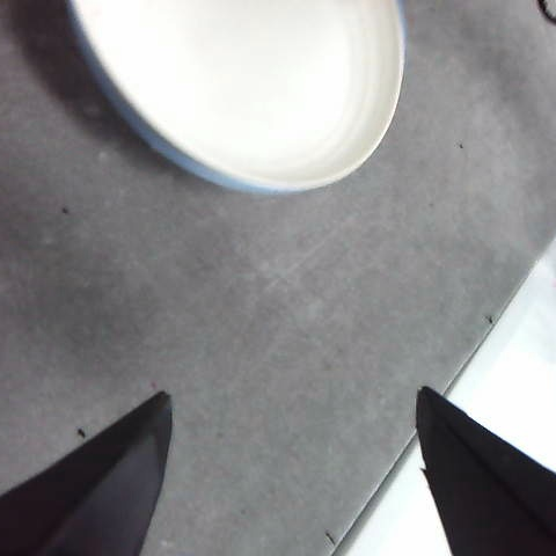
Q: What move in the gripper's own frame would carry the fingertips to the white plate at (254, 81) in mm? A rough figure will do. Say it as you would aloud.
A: Left by twenty-nine millimetres; up by seventy-one millimetres; forward by two hundred seventy-three millimetres.
